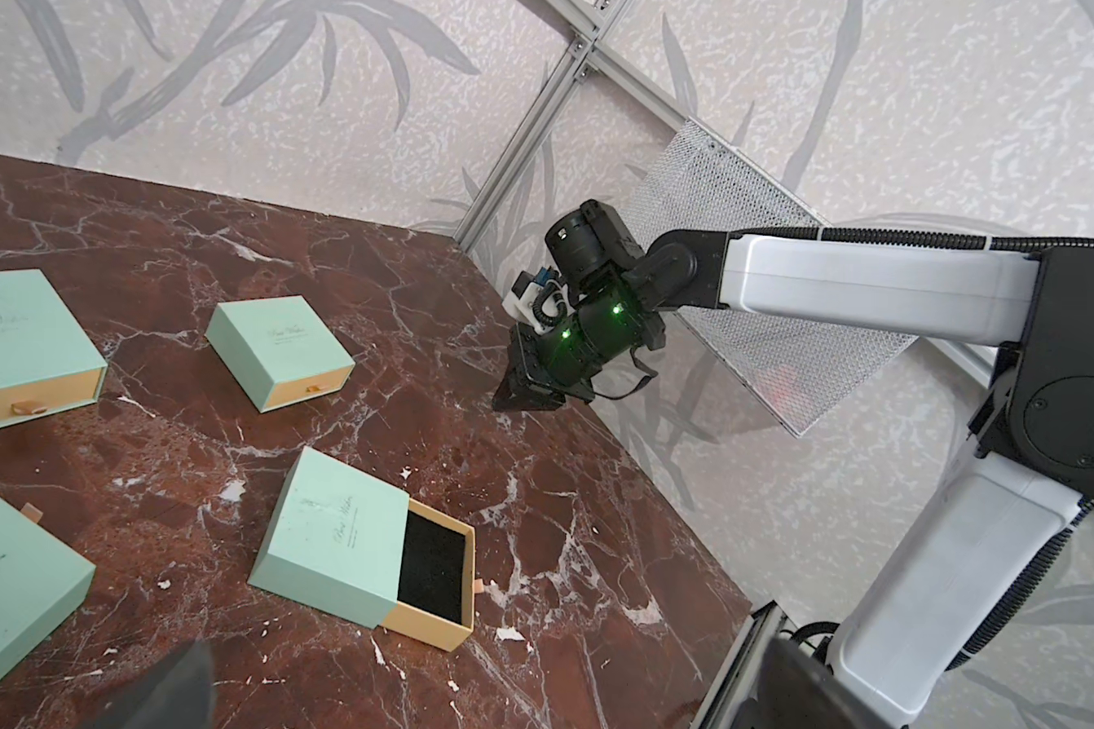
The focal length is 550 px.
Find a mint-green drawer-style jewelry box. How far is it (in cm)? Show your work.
Position in the image: (288, 364)
Edges: (245, 300), (314, 396)
Span in pixels = √((314 − 245)² + (396 − 300)²) = 118 px
True span ≈ 10.0 cm
Depth = focal length × true span ÷ span in pixels = 550 × 10.0 ÷ 118 = 46.6 cm
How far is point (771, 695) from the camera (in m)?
0.090
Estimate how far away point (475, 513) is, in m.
0.528
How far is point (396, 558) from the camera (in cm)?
39.4
